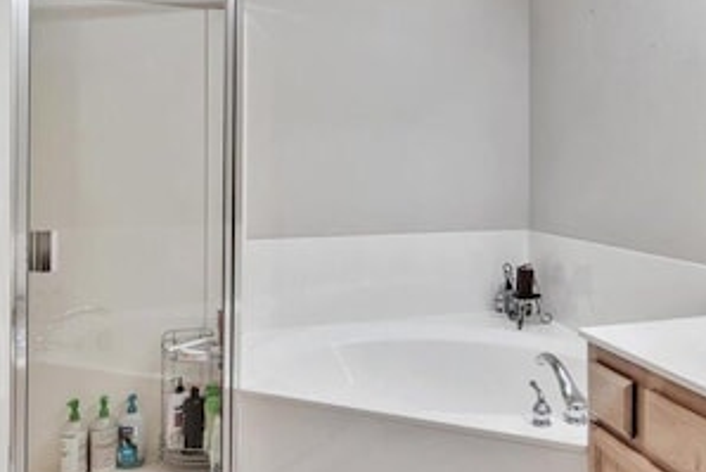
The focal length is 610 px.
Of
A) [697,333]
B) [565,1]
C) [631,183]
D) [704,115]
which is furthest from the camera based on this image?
[565,1]

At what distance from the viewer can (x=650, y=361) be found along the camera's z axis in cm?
124

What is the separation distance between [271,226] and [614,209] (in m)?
1.40

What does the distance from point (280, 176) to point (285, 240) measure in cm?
27

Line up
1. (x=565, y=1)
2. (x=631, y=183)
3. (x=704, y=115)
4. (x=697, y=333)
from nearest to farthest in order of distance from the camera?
1. (x=697, y=333)
2. (x=704, y=115)
3. (x=631, y=183)
4. (x=565, y=1)

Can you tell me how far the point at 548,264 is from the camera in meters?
2.67

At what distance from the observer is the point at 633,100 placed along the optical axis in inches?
80.1

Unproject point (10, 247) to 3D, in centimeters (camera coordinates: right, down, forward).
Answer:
(-70, 1, 150)

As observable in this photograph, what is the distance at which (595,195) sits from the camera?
7.56 ft

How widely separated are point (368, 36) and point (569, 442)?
186cm

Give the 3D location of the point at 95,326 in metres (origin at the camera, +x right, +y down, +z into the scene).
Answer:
(-0.82, 0.28, 2.35)

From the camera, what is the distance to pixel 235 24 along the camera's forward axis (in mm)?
2273

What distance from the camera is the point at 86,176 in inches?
88.1

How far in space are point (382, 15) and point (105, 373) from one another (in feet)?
5.71

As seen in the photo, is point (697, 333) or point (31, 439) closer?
point (697, 333)

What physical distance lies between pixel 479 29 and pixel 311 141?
94cm

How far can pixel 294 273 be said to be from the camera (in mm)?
2708

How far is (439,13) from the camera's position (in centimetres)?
272

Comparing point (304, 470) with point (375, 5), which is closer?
point (304, 470)

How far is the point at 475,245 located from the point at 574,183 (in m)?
0.58

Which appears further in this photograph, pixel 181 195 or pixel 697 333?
pixel 181 195

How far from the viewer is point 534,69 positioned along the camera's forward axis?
2759mm

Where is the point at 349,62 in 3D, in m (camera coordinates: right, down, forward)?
(0.00, -0.76, 2.68)
